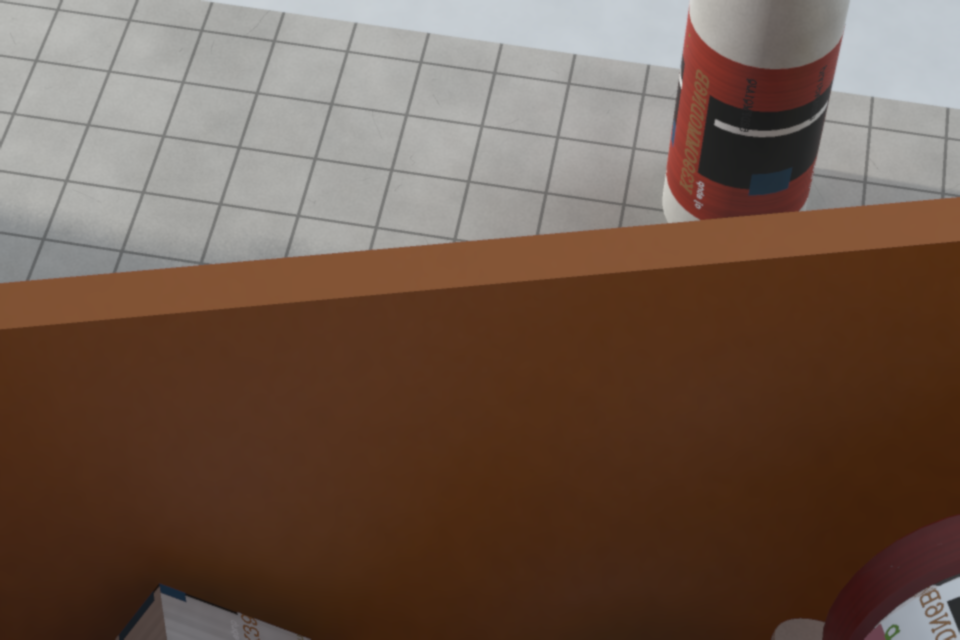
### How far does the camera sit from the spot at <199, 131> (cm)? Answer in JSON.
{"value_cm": 81.9}

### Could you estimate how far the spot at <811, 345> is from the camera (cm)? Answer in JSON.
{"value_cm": 52.4}

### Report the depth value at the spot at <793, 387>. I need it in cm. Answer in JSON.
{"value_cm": 53.6}

